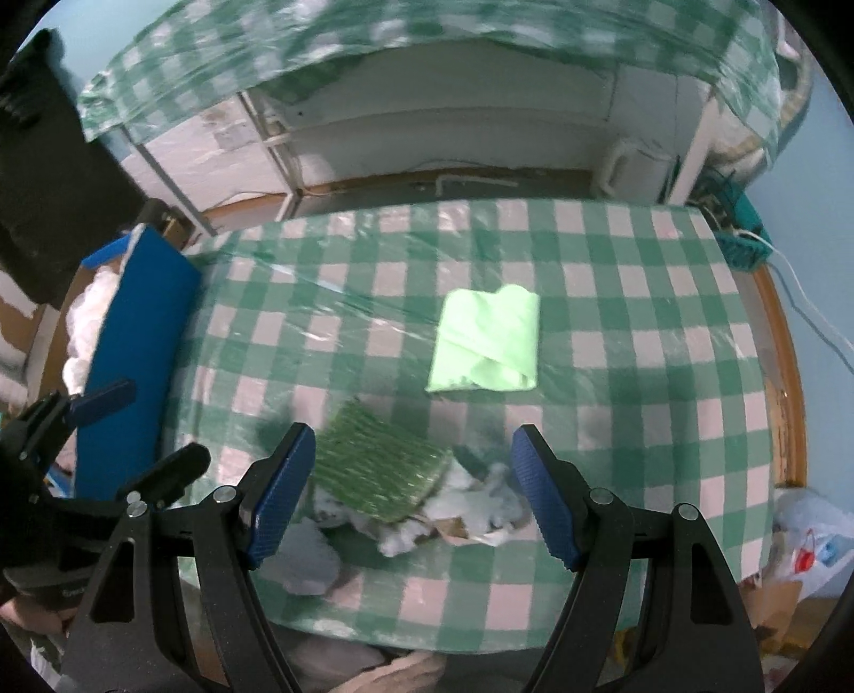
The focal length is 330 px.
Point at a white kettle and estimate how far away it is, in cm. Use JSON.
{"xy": [633, 171], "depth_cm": 54.7}
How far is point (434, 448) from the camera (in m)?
0.22
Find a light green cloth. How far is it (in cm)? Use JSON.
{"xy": [487, 333], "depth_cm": 26.3}
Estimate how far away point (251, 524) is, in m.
0.07
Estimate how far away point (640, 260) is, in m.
0.27
